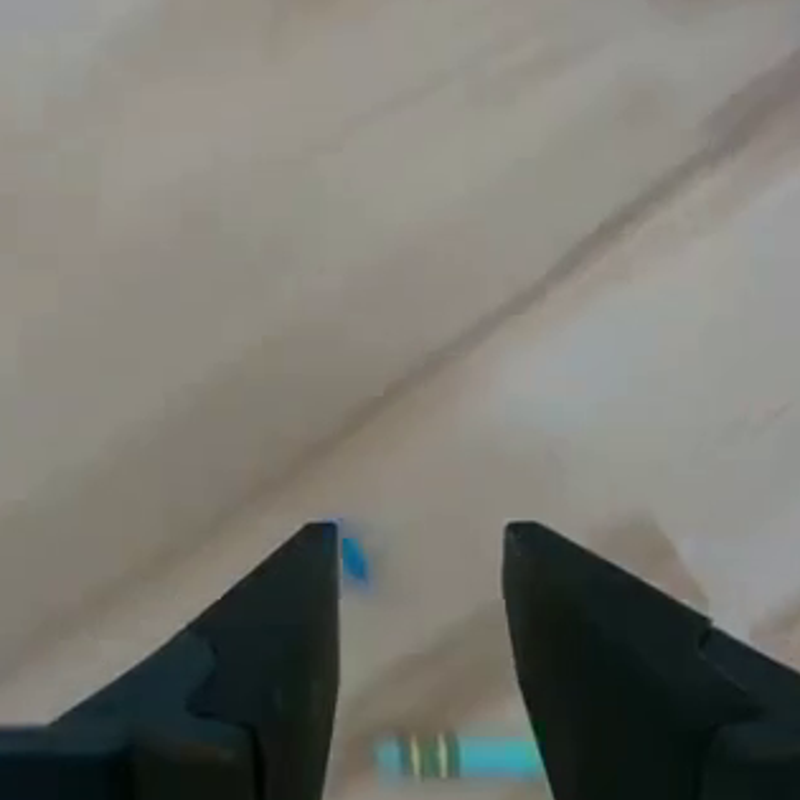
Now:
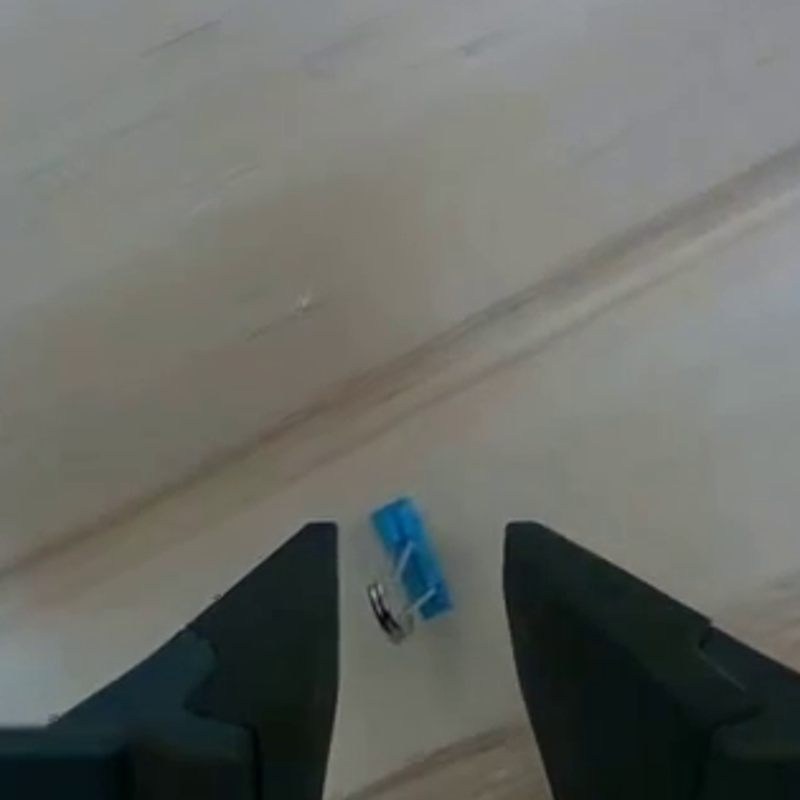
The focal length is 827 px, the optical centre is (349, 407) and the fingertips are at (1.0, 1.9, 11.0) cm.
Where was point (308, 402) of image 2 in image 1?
[284, 457]
